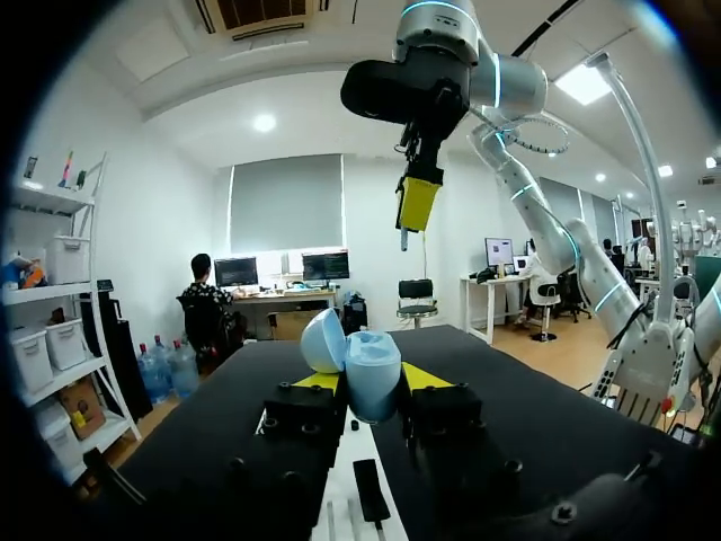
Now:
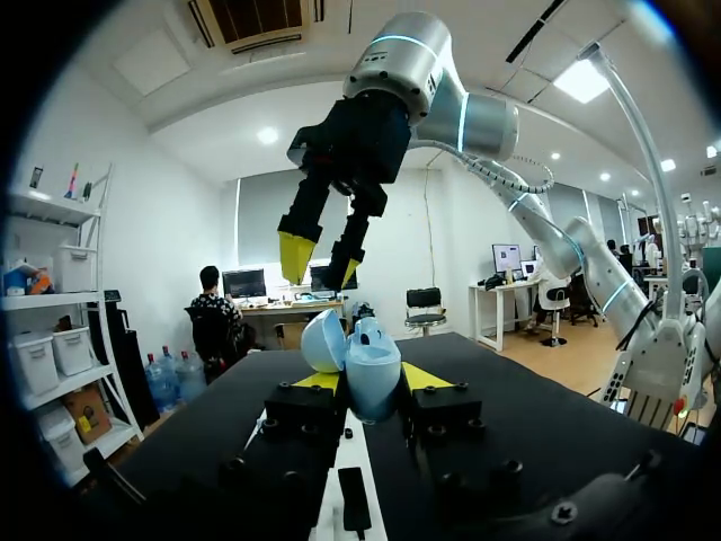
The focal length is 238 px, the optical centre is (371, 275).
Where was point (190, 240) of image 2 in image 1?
[183, 228]
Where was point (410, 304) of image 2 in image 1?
[402, 295]
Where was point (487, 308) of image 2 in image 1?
[478, 301]
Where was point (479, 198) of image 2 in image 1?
[473, 192]
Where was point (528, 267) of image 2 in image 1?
[520, 262]
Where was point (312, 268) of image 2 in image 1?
[304, 257]
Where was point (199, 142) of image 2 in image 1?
[195, 129]
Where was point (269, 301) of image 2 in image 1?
[261, 289]
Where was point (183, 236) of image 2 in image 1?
[175, 223]
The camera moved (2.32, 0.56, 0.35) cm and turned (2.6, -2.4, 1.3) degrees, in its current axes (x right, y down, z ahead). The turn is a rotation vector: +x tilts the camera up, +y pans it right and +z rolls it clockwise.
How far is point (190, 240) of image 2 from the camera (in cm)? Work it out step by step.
Match in image 1: (183, 228)
Lens distortion: too large to triangulate
Depth by eye ≈ 211.4 cm
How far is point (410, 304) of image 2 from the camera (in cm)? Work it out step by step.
Match in image 1: (402, 295)
Lens distortion: small
Without the rotation = (402, 295) rotated by (-2.6, 2.4, -1.3) degrees = (413, 305)
Parallax in x = 413 - 410 = 3 px, too small to triangulate
Depth by eye ≈ 216.5 cm
